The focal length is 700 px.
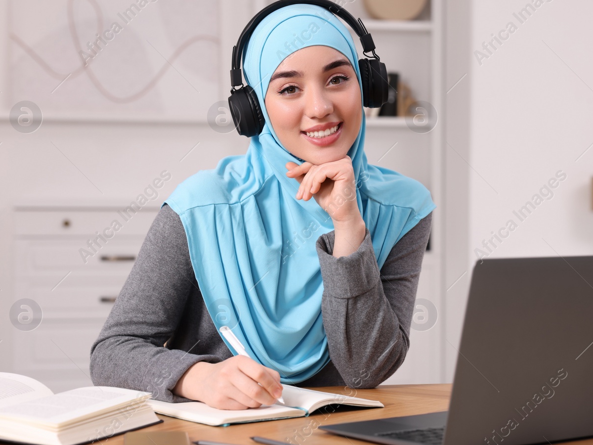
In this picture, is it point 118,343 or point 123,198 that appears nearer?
point 118,343

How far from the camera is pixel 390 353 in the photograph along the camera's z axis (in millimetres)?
1284

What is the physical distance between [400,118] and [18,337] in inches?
84.3

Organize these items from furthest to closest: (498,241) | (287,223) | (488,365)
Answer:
(498,241)
(287,223)
(488,365)

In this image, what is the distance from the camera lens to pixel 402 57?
12.1 feet

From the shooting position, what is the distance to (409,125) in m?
3.65

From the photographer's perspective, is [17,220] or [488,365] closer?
[488,365]

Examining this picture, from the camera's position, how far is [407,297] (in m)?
1.43

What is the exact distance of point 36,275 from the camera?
3.37 meters

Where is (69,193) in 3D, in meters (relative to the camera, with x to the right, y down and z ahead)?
(-1.12, -0.15, 3.52)

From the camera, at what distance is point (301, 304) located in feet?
4.46

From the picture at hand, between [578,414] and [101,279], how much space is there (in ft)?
9.33

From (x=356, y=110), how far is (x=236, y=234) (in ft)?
1.17

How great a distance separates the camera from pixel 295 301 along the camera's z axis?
1366 mm

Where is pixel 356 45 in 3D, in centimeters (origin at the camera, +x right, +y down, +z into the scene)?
(32, -94, 369)

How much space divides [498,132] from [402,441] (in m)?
2.68

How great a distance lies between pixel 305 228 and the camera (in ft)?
4.61

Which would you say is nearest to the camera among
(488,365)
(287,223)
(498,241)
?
(488,365)

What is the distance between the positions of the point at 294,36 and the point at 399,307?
1.89 ft

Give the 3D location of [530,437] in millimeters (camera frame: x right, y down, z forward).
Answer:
(272, 251, 810)

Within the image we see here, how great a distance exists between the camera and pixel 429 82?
3719mm

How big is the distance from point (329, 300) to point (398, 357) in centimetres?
19

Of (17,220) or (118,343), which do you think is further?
(17,220)
